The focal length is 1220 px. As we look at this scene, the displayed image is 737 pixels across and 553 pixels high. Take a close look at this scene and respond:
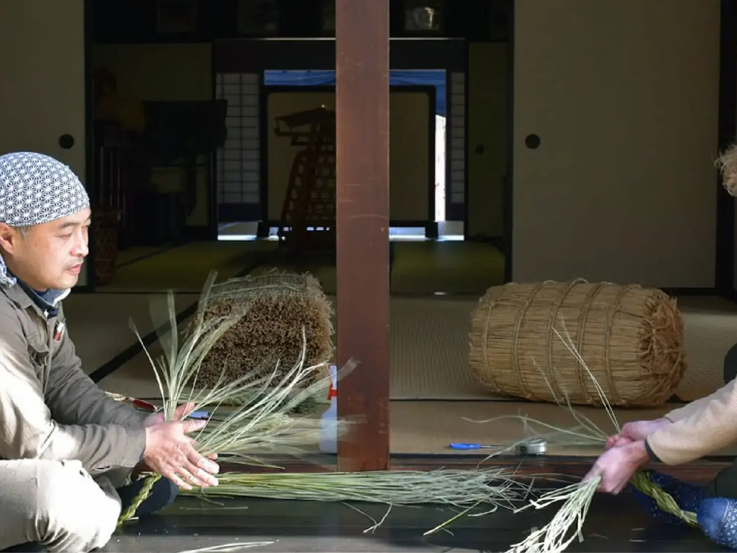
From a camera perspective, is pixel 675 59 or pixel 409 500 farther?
pixel 675 59

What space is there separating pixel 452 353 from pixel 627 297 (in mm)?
1086

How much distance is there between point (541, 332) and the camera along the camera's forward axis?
4.20 m

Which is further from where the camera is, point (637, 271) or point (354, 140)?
point (637, 271)

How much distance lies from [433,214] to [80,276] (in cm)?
659

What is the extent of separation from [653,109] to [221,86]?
21.3 ft

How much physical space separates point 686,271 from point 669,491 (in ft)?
16.4

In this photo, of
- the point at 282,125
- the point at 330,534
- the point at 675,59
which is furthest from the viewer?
the point at 282,125

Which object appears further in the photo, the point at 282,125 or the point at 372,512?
the point at 282,125

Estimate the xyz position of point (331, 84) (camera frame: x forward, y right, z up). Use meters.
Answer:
(13.72, -0.42, 2.17)

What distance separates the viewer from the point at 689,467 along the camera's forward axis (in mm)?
3037

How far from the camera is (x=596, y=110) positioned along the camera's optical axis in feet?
24.3

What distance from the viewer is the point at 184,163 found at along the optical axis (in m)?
12.0

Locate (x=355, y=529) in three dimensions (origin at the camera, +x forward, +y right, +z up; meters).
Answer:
(2.63, -0.03, -0.55)

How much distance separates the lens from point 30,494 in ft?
7.42

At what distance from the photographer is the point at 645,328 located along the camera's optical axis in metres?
4.10

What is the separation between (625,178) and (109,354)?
3.72 metres

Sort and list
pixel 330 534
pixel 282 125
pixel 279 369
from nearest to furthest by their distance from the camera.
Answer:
pixel 330 534
pixel 279 369
pixel 282 125

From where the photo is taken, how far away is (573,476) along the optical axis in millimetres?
2980

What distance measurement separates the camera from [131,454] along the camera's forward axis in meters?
2.38

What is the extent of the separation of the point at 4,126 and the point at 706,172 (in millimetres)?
4469

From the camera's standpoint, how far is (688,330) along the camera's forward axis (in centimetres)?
593

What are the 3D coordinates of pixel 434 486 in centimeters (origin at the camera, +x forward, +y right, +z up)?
(286, 16, -49)
